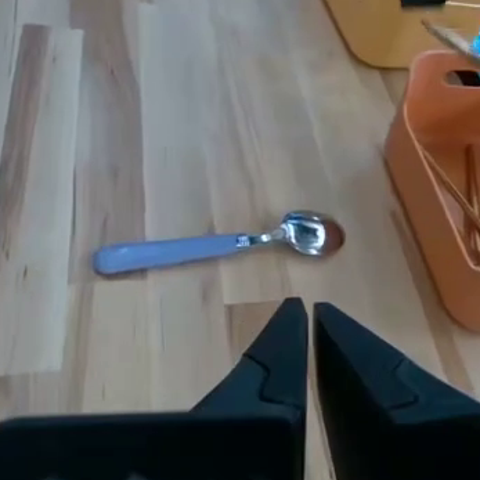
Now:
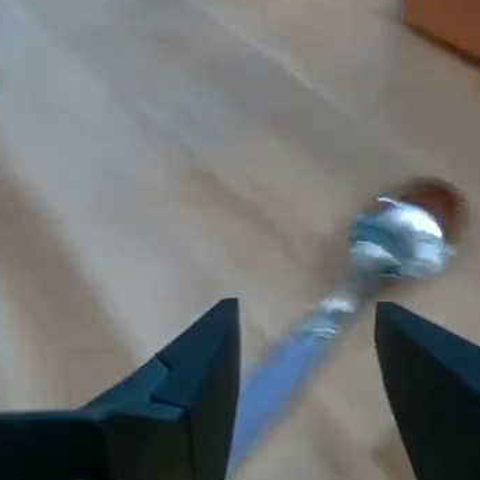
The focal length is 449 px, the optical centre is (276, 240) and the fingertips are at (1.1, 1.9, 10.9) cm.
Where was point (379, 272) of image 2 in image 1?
[286, 240]
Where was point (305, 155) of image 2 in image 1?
[292, 171]
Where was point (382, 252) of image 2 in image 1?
[292, 234]
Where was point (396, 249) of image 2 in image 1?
[299, 237]
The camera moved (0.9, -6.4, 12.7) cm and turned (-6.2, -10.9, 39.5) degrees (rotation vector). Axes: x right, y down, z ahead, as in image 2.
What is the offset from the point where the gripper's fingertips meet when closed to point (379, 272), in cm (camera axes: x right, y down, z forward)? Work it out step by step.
Match in image 1: (286, 240)
Lens distortion: small
Without the rotation = (286, 240) rotated by (6.2, 10.9, -39.5) degrees = (348, 159)
Shift in y = 159 − 272 = -113 px
Pixels from centre = 159 − 240 = -81 px
Depth = (focal length × move down − pixels from centre × move ahead) / shift = (449 × (-6.4) − (-81) × 12.7) / (-113) = (-2873.6 − (-1028.7)) / (-113) = -1844.9 / (-113) = 16.3 cm
Right of the camera = (x − centre x) × depth / focal length = (379 − 276) × 16.3 / 449 = 3.7 cm
Down from the camera = (y − centre y) × depth / focal length = (272 − 240) × 16.3 / 449 = 1.2 cm
From the fingertips = (right, down, depth) − fingertips = (3.7, 1.2, 16.3) − (1.1, 1.9, 10.9) = (2.6, -0.7, 5.4) cm
Between the fingers? no
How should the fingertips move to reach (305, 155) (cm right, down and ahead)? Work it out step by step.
Match in image 1: (292, 171)
Lens distortion: small
Without the rotation = (292, 171) rotated by (6.2, 10.9, -39.5) degrees = (307, 99)
Shift in y = 99 − 155 = -56 px
Pixels from centre = 99 − 240 = -141 px
Depth = (focal length × move down − pixels from centre × move ahead) / shift = (449 × (-6.4) − (-141) × 12.7) / (-56) = (-2873.6 − (-1790.7)) / (-56) = -1082.9 / (-56) = 19.3 cm
Right of the camera = (x − centre x) × depth / focal length = (305 − 276) × 19.3 / 449 = 1.2 cm
Down from the camera = (y − centre y) × depth / focal length = (155 − 240) × 19.3 / 449 = -3.7 cm
From the fingertips = (right, down, depth) − fingertips = (1.2, -3.7, 19.3) − (1.1, 1.9, 10.9) = (0.1, -5.6, 8.4) cm
Between the fingers? no
